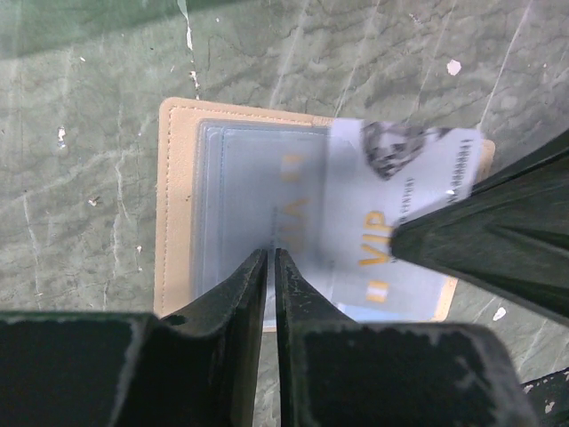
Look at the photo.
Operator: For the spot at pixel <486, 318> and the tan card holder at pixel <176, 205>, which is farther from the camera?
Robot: the spot at pixel <486, 318>
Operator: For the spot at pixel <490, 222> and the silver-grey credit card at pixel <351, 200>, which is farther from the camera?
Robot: the silver-grey credit card at pixel <351, 200>
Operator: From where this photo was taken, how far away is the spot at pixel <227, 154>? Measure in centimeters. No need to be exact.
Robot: 14cm
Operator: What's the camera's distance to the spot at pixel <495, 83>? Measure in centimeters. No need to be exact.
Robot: 17cm
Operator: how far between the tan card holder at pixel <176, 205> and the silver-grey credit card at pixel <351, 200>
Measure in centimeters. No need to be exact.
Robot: 7cm
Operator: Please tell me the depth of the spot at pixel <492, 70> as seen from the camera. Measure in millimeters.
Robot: 165mm
